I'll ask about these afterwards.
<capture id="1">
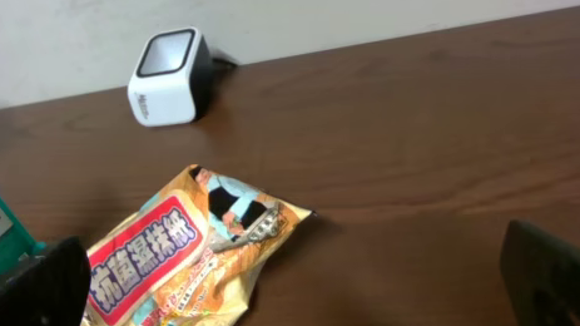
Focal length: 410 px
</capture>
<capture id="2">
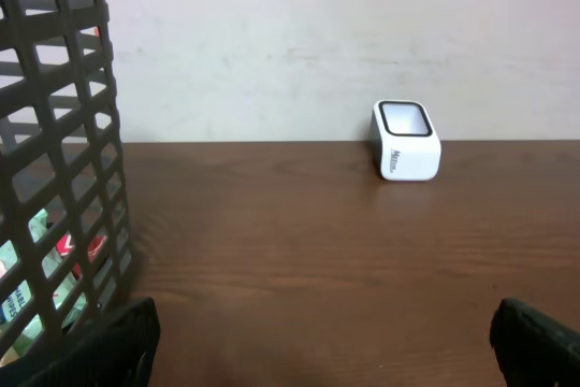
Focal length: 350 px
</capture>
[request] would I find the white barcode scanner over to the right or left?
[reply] Right.
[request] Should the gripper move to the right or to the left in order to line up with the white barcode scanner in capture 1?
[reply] Left.
